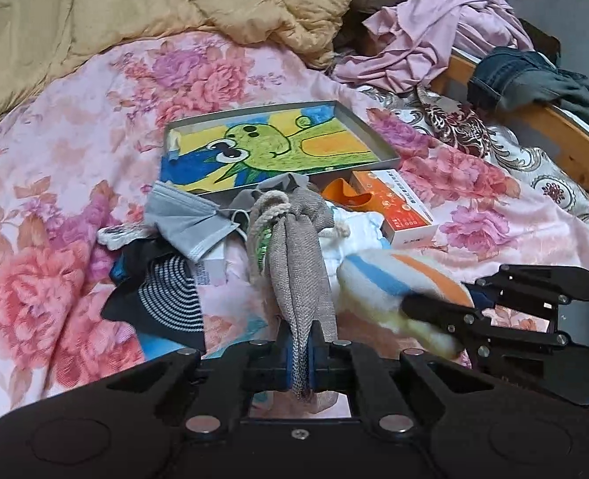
Where along the depth axis is the orange-and-white box at [398, 206], counting from the camera (centimeters)?
42.0 centimeters
How far are the wooden bed rail at [561, 131] and the green cartoon drawing at [279, 144] from each other (centimeters)?
53.4 centimeters
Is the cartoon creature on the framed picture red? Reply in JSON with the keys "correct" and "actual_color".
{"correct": false, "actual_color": "green"}
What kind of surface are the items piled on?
They are piled on a pink floral bedspread or sheet.
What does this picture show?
Black robot grippers reach toward a pile of mixed items, including a grey cloth bundle, a face mask, a box and a cartoon picture, on floral bedding with other fabrics around it.
